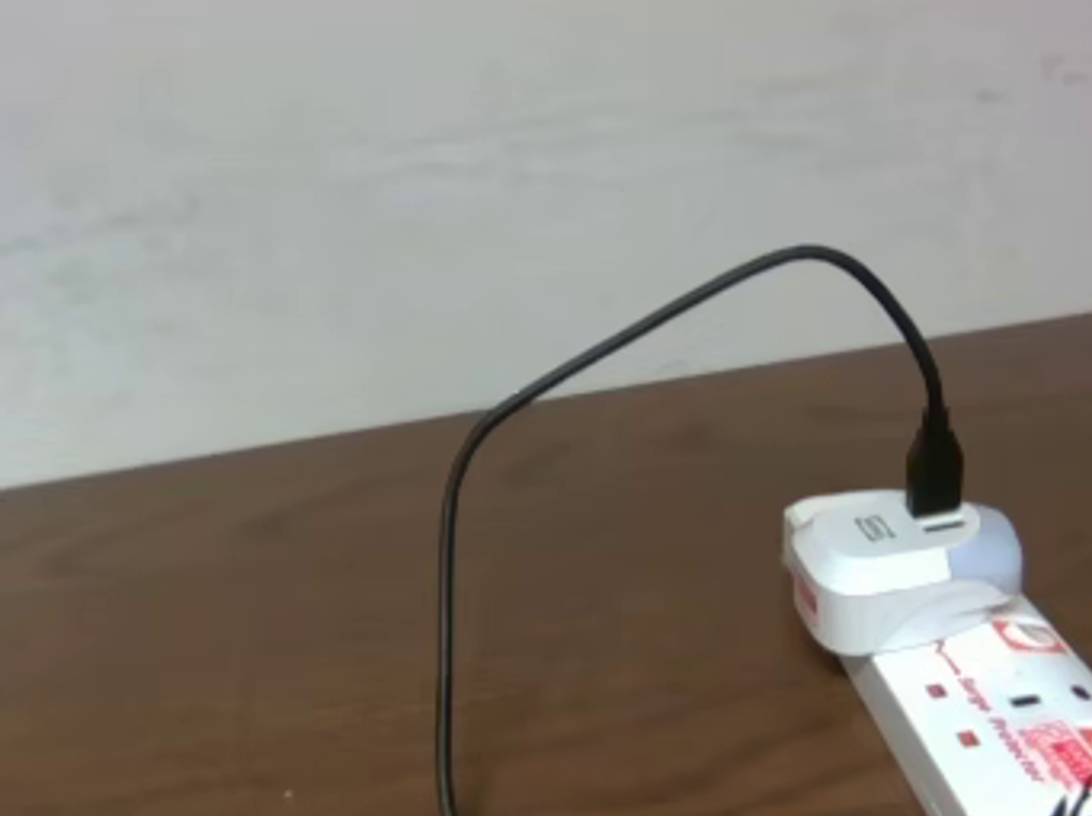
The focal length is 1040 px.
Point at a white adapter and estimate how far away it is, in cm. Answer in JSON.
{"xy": [898, 577], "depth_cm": 34.1}
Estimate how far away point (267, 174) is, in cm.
55.1
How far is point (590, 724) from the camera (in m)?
0.37
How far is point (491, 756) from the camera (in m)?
0.36
